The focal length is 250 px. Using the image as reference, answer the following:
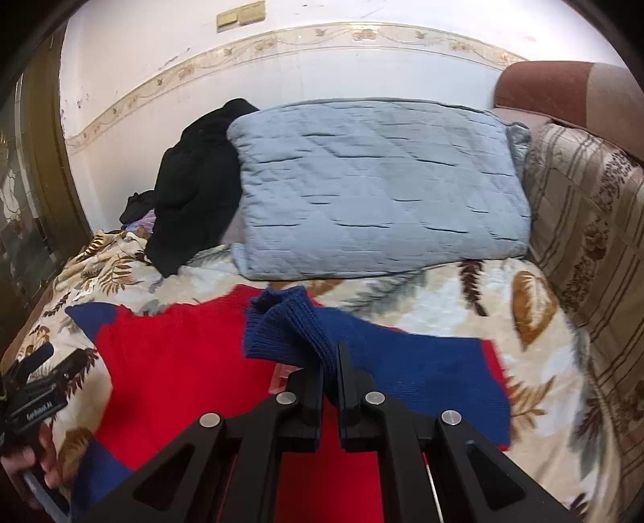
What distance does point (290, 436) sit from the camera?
6.5 centimetres

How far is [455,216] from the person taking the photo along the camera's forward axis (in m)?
0.36

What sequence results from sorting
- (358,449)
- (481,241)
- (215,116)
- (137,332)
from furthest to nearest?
(215,116) → (481,241) → (137,332) → (358,449)

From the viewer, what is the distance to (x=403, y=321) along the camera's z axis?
1.086ft

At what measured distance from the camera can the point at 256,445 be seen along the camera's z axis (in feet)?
0.18

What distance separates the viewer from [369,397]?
77 mm

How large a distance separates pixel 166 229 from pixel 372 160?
46.6cm

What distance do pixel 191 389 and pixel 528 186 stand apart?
67.4 centimetres

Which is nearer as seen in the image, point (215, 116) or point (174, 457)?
point (174, 457)

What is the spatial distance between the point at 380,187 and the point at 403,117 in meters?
0.16

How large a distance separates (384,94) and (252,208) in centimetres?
55.7

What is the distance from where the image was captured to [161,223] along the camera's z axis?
48.2 centimetres

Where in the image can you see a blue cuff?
(281,330)

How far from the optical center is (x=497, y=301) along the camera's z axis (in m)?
0.31

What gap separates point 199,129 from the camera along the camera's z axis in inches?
21.92

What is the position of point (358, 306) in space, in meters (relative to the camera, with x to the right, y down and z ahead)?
(0.047, 0.034, 0.361)

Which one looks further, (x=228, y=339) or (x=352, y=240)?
(x=352, y=240)

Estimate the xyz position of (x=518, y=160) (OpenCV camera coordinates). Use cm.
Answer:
(40.2, -25.7, 35.1)
